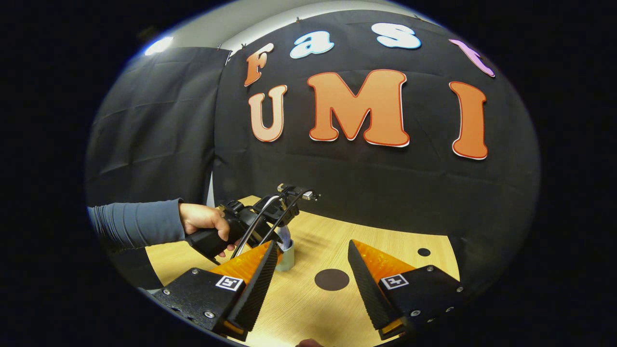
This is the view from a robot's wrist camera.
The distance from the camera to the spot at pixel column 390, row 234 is 49 cm.
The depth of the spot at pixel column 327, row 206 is 64 cm.
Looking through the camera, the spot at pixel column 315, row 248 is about 43 cm away.
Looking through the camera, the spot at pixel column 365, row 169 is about 52 cm away.
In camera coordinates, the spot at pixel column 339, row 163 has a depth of 57 cm.
